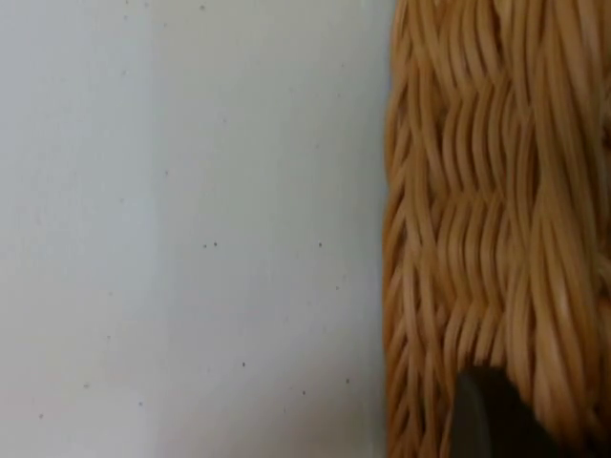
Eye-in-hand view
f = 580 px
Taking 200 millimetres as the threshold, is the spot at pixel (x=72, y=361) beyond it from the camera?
No.
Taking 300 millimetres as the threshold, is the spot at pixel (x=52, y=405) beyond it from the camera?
No.
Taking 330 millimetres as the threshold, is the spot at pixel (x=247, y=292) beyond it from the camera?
No.
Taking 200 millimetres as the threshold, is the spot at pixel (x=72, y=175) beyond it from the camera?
No.
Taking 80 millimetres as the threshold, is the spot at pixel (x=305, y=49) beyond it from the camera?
Yes.
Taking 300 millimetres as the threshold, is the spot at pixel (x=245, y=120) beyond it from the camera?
No.
